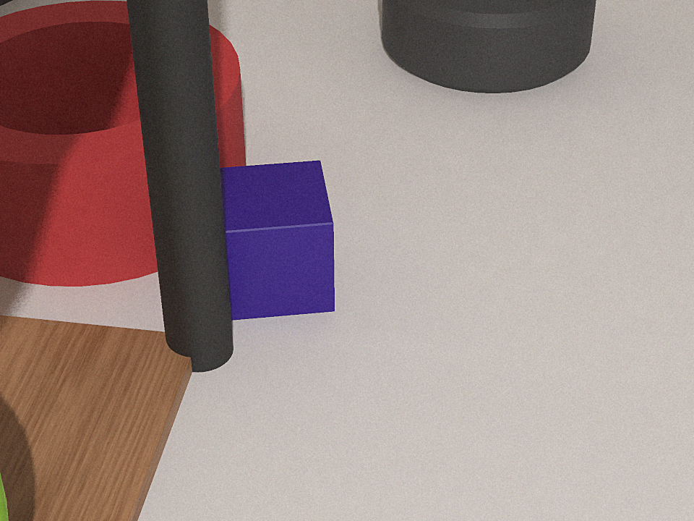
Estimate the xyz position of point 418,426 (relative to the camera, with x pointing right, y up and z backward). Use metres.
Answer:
(0.021, -0.048, -0.385)

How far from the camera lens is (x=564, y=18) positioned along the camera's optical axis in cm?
51.8

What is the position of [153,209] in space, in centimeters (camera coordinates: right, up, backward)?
(-5.4, 1.4, -37.2)

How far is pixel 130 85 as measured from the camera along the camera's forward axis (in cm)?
49.5

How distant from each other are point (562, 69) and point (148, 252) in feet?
0.635

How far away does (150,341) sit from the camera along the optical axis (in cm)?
40.6

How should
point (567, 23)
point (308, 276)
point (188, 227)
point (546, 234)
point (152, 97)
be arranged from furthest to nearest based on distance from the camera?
point (567, 23) > point (546, 234) > point (308, 276) > point (188, 227) > point (152, 97)

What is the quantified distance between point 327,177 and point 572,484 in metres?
0.166

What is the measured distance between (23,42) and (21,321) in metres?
0.116

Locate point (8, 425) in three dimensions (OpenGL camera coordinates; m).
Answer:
(-0.096, -0.047, -0.378)

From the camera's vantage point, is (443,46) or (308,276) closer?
(308,276)

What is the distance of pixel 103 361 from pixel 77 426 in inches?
1.09

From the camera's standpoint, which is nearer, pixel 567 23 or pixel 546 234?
pixel 546 234

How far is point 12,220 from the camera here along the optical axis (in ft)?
1.387

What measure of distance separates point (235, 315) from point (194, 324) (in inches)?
1.21

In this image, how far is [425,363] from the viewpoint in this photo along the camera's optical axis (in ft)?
1.333

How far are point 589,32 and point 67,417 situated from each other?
0.907 feet

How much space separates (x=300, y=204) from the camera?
41.2 cm

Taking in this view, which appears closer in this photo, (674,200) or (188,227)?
(188,227)

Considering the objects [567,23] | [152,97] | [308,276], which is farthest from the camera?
[567,23]

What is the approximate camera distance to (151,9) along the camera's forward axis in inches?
12.99

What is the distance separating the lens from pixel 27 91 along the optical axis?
48.6cm

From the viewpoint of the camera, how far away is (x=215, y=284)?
0.387m
